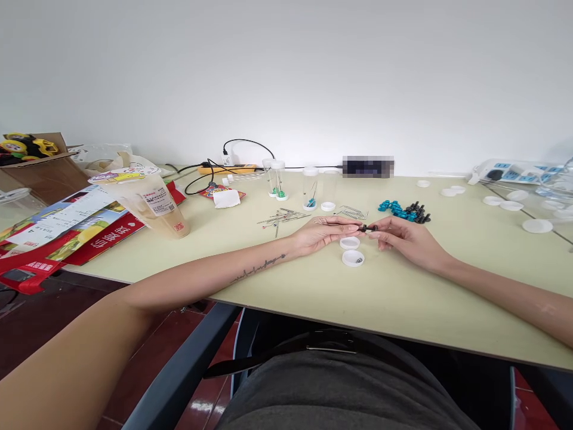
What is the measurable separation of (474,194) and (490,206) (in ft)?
0.235

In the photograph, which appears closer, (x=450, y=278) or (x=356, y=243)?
(x=450, y=278)

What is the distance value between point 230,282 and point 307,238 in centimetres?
14.1

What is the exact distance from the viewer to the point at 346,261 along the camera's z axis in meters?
0.306

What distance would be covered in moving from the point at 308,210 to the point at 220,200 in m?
0.240

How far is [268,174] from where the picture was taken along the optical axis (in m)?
0.618

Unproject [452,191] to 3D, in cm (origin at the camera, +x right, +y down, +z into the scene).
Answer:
(44.8, -8.4, 48.5)

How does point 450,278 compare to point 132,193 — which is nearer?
point 450,278

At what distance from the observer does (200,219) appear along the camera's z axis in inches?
18.02

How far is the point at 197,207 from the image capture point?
20.31 inches

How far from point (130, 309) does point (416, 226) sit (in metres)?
0.386

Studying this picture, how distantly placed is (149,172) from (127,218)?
22.1 cm

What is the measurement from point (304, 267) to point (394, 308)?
0.135 metres

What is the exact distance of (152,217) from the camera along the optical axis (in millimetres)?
337

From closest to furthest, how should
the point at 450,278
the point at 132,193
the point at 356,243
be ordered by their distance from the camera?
the point at 450,278 < the point at 132,193 < the point at 356,243

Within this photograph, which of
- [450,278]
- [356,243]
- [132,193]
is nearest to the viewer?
[450,278]

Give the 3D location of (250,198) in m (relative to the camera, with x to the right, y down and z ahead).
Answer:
(-0.100, -0.061, 0.535)

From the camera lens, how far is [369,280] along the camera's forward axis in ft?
0.879

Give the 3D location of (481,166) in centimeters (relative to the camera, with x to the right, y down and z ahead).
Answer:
(57.4, -19.1, 52.4)

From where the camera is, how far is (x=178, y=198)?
0.533 m

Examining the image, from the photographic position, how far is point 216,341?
1.032 feet

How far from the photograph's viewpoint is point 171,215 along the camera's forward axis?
0.358 metres
